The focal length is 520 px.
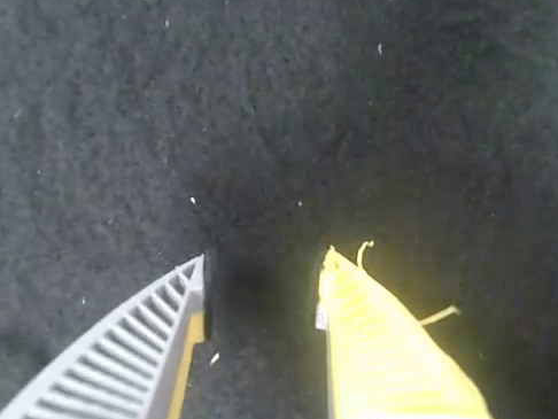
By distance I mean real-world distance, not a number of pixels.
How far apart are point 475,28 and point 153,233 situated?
0.309ft

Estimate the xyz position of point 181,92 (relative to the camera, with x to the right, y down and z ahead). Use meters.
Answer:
(-0.024, -0.029, 0.127)

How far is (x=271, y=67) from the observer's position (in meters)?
0.128

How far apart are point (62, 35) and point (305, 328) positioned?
94 mm

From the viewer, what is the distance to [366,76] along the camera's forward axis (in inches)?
5.08

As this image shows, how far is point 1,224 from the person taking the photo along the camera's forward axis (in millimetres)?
127

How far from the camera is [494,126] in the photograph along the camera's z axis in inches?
5.16

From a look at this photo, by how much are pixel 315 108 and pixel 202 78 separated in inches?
1.13

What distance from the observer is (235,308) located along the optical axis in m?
0.130

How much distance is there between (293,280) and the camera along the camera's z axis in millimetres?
131

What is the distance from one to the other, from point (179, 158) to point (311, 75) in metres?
0.039

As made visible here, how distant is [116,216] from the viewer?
128 millimetres

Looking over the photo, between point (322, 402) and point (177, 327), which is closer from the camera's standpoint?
point (177, 327)

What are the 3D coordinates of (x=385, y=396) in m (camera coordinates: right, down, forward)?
(0.016, 0.028, 0.080)

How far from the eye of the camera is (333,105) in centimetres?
12.9

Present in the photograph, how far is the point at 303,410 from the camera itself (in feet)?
0.434

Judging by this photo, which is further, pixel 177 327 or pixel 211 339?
pixel 211 339

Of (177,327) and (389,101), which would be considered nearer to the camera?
(177,327)

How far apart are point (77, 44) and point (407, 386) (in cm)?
10.6

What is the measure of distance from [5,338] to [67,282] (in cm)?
2.0

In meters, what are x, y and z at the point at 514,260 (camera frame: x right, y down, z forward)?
(0.059, 0.013, 0.133)
